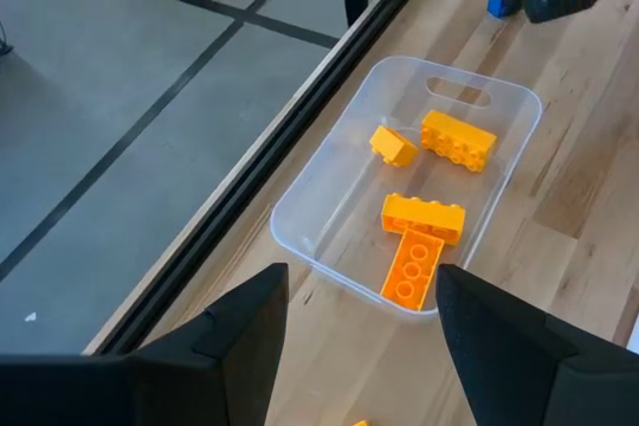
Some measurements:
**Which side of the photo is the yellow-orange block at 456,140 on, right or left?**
right

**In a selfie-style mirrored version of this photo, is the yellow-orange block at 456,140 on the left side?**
yes

